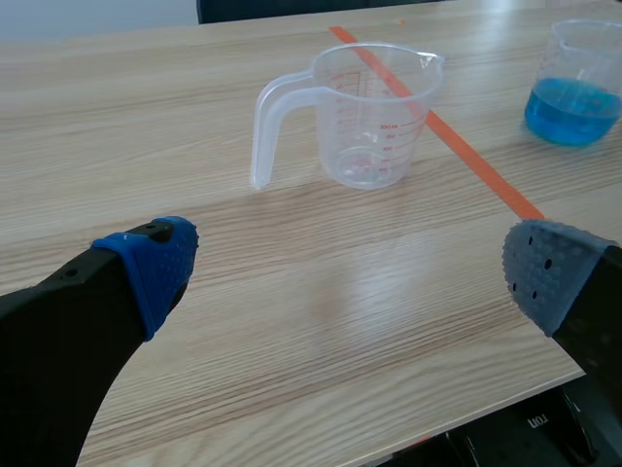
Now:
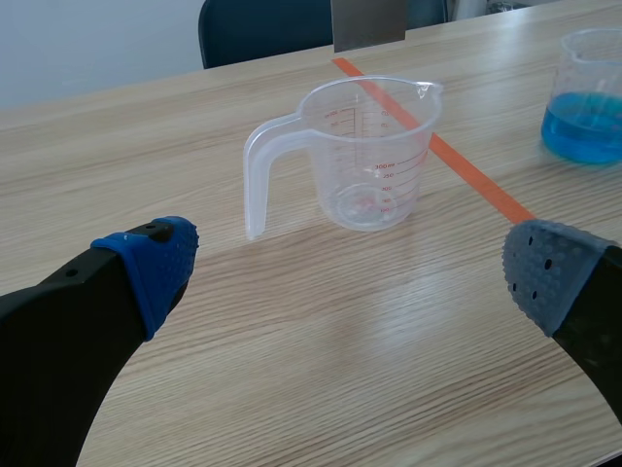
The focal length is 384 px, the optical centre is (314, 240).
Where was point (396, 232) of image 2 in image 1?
[389, 192]
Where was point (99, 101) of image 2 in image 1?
[92, 46]
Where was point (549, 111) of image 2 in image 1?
[534, 93]
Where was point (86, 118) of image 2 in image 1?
[80, 62]
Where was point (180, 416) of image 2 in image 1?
[194, 338]
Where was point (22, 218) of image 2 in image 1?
[22, 156]
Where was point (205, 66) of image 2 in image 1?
[200, 21]
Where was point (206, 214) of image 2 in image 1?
[212, 163]
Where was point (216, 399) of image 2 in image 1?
[226, 325]
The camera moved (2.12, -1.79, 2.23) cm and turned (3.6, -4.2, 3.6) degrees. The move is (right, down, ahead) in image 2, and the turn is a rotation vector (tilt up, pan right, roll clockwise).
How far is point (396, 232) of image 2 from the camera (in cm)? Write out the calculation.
In image 1: (389, 192)
Lens distortion: small
With the camera's turn undone = (389, 192) rotated by (-3.6, 4.2, -3.6) degrees = (416, 210)
Shift in y = 210 - 232 = -22 px
Pixels from centre = 210 - 240 = -30 px
Depth = (focal length * move down - pixels from centre * move ahead) / shift = (384 * (-1.79) - (-30) * 2.23) / (-22) = (-687.36 - (-66.9)) / (-22) = -620.46 / (-22) = 28.2 cm
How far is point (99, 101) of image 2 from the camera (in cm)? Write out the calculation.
In image 1: (92, 46)
Lens distortion: small
With the camera's turn undone = (92, 46) rotated by (-3.6, 4.2, -3.6) degrees = (123, 94)
Shift in x = 123 - 99 = 24 px
Pixels from centre = 123 - 314 = -191 px
Depth = (focal length * move right - pixels from centre * move ahead) / shift = (384 * 2.12 - (-191) * 2.23) / 24 = (814.08 - (-425.93)) / 24 = 1240.01 / 24 = 51.7 cm
